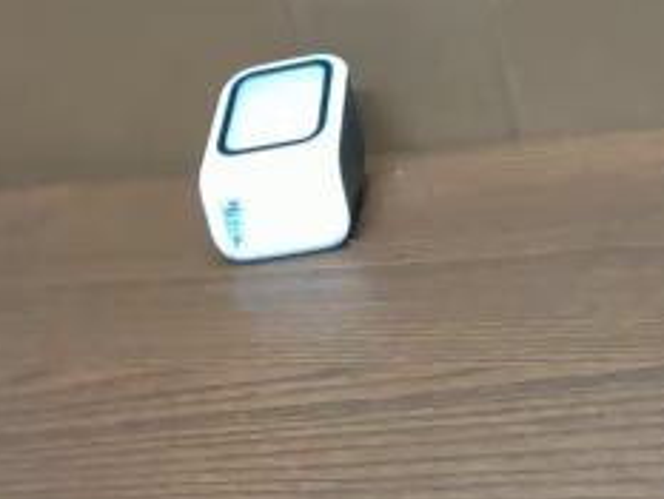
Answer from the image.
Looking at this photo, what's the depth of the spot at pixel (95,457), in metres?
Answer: 0.452 metres.
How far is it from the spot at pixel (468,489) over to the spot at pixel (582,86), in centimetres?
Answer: 33.6 centimetres.
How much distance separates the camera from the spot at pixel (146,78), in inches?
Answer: 29.2 inches.
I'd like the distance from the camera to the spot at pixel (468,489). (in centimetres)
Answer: 36.0 centimetres.
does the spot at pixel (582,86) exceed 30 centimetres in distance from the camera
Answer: Yes.
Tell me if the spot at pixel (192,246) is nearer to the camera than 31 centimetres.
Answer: No.
